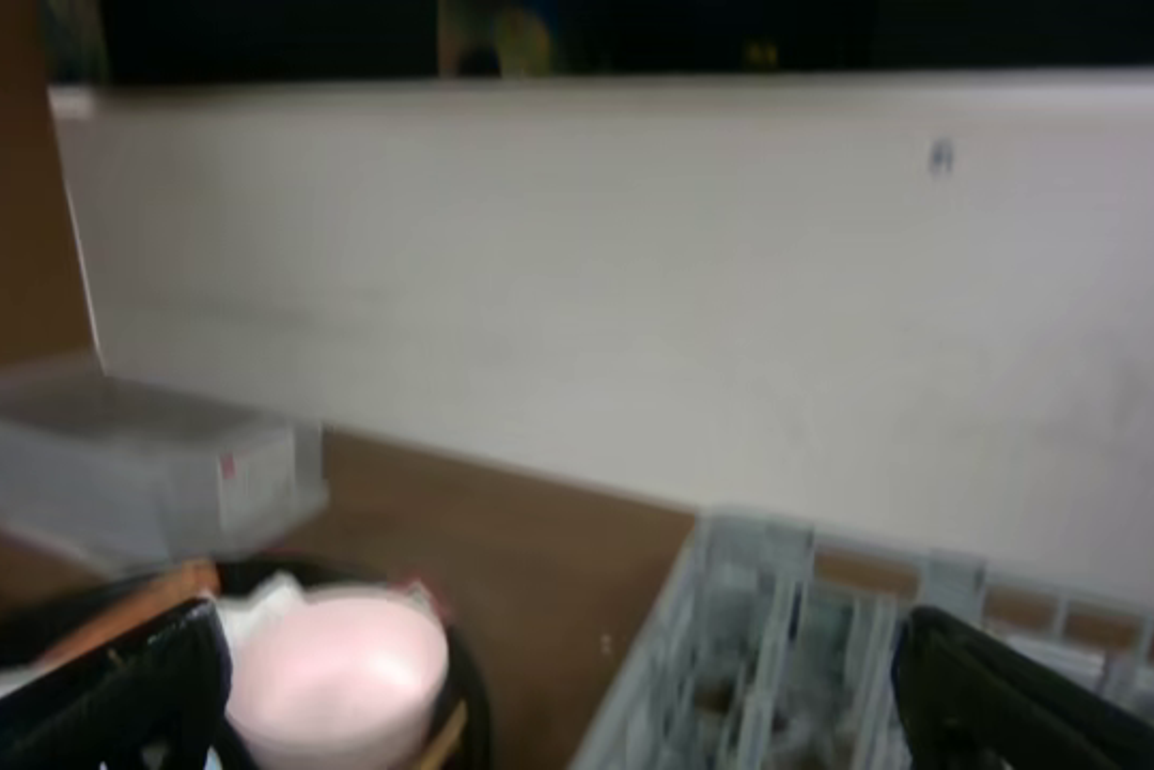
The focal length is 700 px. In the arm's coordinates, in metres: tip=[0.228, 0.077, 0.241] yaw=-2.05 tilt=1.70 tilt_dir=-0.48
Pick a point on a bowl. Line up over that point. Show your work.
Bowl: at (336, 668)
Going straight down, the gripper lands: below the picture
Error right in the picture: about -0.125 m
Error up in the picture: about 0.272 m
Picture right, in the arm's axes = (cos(yaw), sin(yaw)) = (cos(-2.05), sin(-2.05)) = (-0.461, -0.887)
Picture up, in the arm's axes = (-sin(yaw), cos(yaw)) = (0.887, -0.461)
Move = error right * picture right + error up * picture up = -0.125 * (-0.461, -0.887) + 0.272 * (0.887, -0.461) = (0.299, -0.015) m
New position = tip + move = (0.228, 0.077) + (0.299, -0.015) = (0.527, 0.062) m
Length of the move = sqrt(0.299^2 + (-0.015)^2) = 0.299 m
Lined up to begin with (within 0.02 m)? 0.299 >= 0.02, so no
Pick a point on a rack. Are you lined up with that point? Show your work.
Rack: at (772, 640)
Going straight down, the gripper lands: below the picture
Error right in the picture: about 0.132 m
Error up in the picture: about 0.257 m
Picture right, in the arm's axes = (cos(yaw), sin(yaw)) = (cos(-2.05), sin(-2.05)) = (-0.461, -0.887)
Picture up, in the arm's axes = (-sin(yaw), cos(yaw)) = (0.887, -0.461)
Move = error right * picture right + error up * picture up = 0.132 * (-0.461, -0.887) + 0.257 * (0.887, -0.461) = (0.167, -0.236) m
New position = tip + move = (0.228, 0.077) + (0.167, -0.236) = (0.395, -0.159) m
Length of the move = sqrt(0.167^2 + (-0.236)^2) = 0.289 m
Lined up (within 0.02 m)? 0.289 >= 0.02, so no
